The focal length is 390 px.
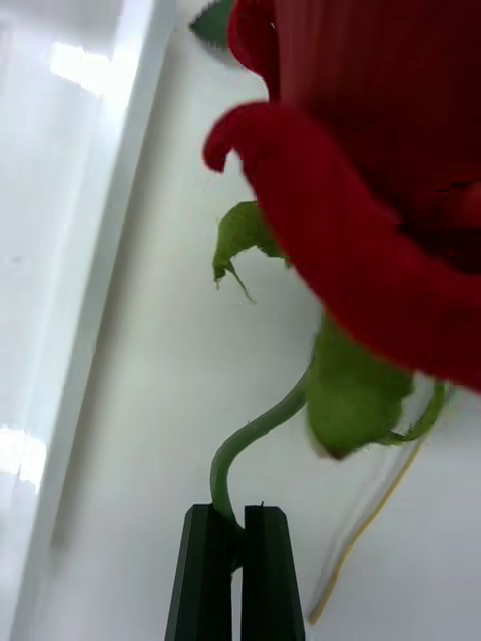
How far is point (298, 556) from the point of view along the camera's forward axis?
0.236 m

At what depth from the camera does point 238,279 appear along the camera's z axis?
0.213 metres

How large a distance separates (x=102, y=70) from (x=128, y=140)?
0.052 meters

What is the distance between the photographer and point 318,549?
0.237 m

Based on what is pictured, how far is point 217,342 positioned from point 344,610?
188 mm

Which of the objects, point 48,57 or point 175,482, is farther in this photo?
point 175,482

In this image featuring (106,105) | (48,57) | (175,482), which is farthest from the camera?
(175,482)

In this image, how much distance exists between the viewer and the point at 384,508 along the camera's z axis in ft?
0.775

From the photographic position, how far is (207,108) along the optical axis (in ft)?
0.665

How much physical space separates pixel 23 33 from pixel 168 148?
8.2 cm

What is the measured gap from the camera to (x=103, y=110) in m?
0.162

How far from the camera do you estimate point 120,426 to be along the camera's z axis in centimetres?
21.9

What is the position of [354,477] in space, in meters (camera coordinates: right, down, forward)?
(0.069, 0.093, 0.232)

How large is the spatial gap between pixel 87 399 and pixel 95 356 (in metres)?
0.025

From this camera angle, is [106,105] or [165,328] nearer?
[106,105]

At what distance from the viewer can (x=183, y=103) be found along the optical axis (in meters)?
0.202

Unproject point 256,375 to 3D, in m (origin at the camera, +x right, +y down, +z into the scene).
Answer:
(0.010, 0.031, 0.221)

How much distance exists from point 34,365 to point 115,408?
4.8 cm

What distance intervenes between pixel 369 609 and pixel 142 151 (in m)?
0.303

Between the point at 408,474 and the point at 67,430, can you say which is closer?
the point at 67,430

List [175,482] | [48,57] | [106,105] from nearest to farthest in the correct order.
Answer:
[106,105] → [48,57] → [175,482]

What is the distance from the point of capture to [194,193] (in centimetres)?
20.7

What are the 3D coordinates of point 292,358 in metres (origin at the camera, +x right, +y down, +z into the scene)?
(0.030, 0.021, 0.221)
